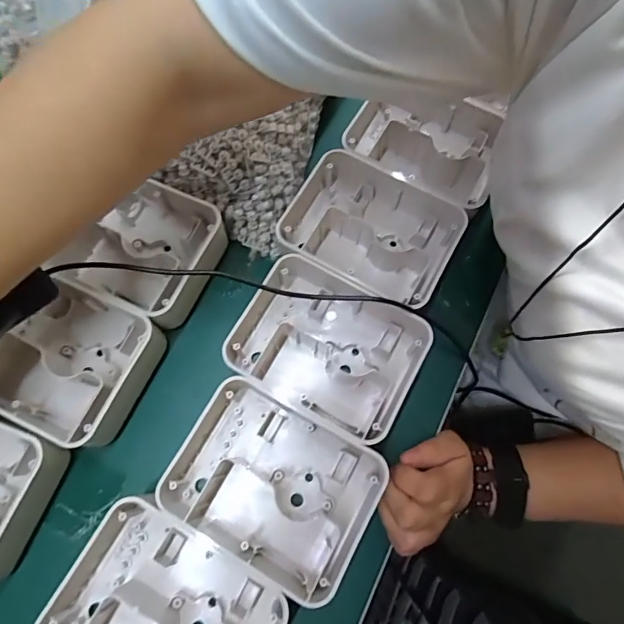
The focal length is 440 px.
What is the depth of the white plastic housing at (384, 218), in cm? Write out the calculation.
Edge pixels: (299, 192), (446, 265)
Physical size ~ 13.5 cm
Apparent size = sqrt((446 - 299)**2 + (265 - 192)**2) = 164 px
Depth = focal length * physical size / apparent size = 440 * 13.5 / 164 = 36.2 cm
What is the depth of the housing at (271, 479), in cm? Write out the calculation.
Edge pixels: (187, 437), (359, 541)
Physical size ~ 13.6 cm
Apparent size = sqrt((359 - 187)**2 + (541 - 437)**2) = 201 px
Depth = focal length * physical size / apparent size = 440 * 13.6 / 201 = 29.8 cm
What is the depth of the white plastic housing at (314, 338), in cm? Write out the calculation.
Edge pixels: (246, 306), (409, 391)
Physical size ~ 13.7 cm
Apparent size = sqrt((409 - 246)**2 + (391 - 306)**2) = 184 px
Depth = focal length * physical size / apparent size = 440 * 13.7 / 184 = 32.8 cm
